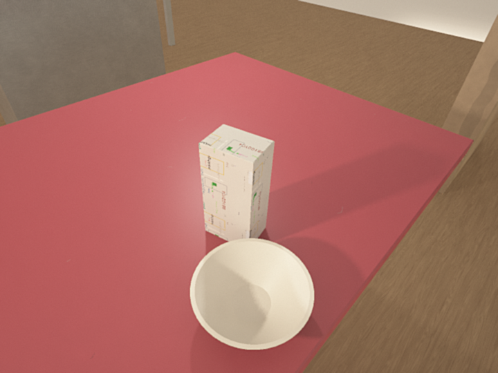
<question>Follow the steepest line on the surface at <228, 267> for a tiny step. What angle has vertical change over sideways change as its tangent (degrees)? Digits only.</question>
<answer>40</answer>
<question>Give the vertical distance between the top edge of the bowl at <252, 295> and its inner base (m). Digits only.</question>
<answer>0.029</answer>
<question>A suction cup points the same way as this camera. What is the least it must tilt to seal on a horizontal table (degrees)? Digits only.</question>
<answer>49</answer>
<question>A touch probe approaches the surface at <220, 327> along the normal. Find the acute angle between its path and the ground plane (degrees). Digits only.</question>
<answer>48</answer>
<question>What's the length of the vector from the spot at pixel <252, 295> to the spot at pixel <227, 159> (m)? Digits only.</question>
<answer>0.138</answer>
